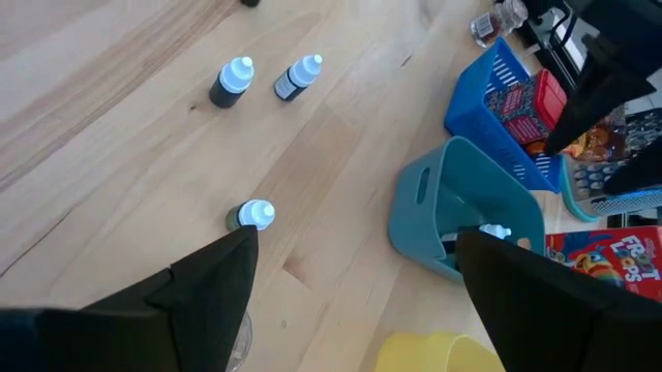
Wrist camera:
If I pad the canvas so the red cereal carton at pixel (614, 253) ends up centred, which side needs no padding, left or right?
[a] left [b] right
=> a
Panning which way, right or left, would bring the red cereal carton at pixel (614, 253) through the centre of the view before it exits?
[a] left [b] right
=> b
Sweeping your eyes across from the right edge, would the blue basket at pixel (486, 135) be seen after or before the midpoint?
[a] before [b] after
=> a
